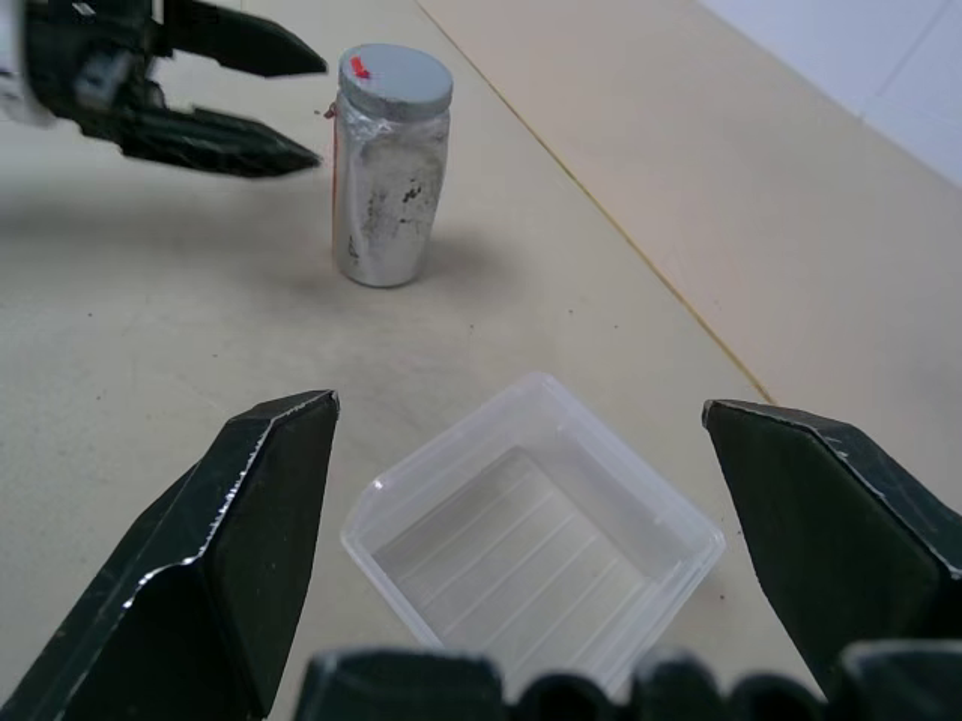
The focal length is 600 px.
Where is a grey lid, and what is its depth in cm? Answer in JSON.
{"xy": [409, 86], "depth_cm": 25.6}
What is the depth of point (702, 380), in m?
0.339
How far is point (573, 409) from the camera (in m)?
0.291
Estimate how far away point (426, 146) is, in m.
0.270
